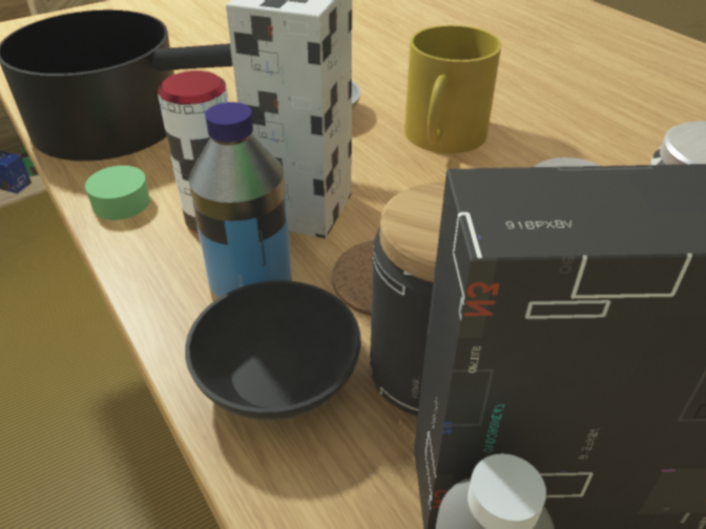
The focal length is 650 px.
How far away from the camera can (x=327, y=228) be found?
1.867 ft

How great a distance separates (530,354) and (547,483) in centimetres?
10.3

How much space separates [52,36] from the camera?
721 millimetres

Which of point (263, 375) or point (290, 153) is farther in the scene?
point (290, 153)

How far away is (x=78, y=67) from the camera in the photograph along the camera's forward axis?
757mm

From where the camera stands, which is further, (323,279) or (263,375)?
(323,279)

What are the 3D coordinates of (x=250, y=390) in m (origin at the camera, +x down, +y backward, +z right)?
(0.086, -0.443, -0.070)

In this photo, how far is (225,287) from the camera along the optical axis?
0.48 meters

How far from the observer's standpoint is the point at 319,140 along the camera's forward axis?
508 mm

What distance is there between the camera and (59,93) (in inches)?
24.23

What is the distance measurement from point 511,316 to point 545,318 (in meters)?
0.01

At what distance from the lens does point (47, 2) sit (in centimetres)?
141.5

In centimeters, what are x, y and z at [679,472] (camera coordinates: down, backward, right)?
(10.4, -33.0, 16.2)

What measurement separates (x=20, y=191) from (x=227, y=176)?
169.2 centimetres

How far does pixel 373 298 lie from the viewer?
40.4 centimetres

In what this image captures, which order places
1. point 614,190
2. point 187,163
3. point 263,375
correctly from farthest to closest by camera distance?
point 187,163
point 263,375
point 614,190

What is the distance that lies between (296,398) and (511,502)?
20.1 centimetres
